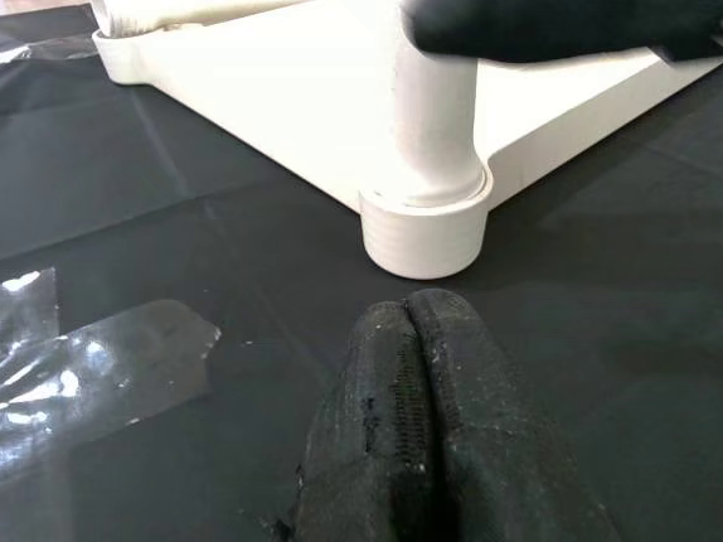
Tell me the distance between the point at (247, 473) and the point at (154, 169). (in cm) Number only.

20.7

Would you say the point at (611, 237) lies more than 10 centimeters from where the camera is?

Yes

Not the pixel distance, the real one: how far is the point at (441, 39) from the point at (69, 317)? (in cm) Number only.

17.8

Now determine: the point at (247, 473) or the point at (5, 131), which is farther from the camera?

point at (5, 131)

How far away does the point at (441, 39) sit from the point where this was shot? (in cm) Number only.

12.6

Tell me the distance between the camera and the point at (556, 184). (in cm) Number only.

26.2

